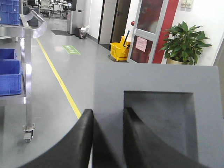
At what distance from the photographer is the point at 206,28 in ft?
7.678

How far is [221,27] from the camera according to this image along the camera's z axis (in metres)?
2.170

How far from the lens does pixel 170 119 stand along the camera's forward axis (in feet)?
0.427

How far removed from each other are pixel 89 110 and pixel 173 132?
67 millimetres

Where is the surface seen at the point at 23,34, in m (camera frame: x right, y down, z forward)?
(-0.535, -0.266, 1.103)

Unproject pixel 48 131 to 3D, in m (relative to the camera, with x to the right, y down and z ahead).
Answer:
(-0.530, 0.489, 1.530)

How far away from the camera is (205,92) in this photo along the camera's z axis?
12.6 cm

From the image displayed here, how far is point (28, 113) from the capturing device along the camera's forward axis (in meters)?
1.347

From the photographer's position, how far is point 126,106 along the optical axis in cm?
12.6

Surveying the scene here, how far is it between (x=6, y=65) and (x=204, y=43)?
2.316 m

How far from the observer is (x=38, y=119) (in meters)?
1.657

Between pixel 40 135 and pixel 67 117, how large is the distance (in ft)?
1.100

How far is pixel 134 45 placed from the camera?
132.42 inches

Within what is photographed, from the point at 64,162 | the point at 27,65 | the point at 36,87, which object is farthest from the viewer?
the point at 36,87

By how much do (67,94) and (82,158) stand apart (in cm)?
218.1

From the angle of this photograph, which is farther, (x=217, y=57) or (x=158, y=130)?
(x=217, y=57)

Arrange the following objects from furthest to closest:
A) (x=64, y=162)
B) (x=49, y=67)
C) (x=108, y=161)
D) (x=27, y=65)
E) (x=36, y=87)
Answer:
1. (x=49, y=67)
2. (x=36, y=87)
3. (x=27, y=65)
4. (x=108, y=161)
5. (x=64, y=162)

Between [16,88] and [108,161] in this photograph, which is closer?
[108,161]

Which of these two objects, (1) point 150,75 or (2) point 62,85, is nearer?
(1) point 150,75

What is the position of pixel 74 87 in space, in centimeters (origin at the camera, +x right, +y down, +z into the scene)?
(-46.8, 15.2, 238.4)

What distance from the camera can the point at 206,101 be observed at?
126 mm

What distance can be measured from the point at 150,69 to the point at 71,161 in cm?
8.3

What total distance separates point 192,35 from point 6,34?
216.7 centimetres
